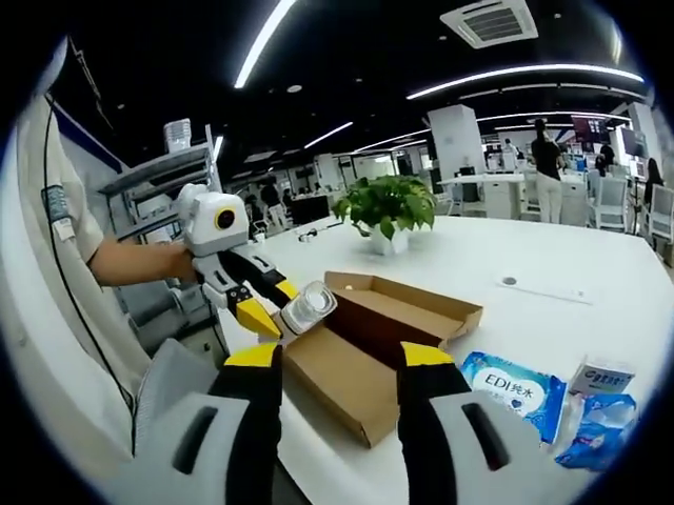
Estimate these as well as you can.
For this image, is the surface at (403, 386) less than 3 cm away from the camera?
=> No.
the surface at (368, 389) vs the surface at (257, 211), which is further away
=> surface at (257, 211)
Could you tell me how far apart the surface at (368, 389) and the surface at (257, 211) really are, in centimetres?
=> 589.0
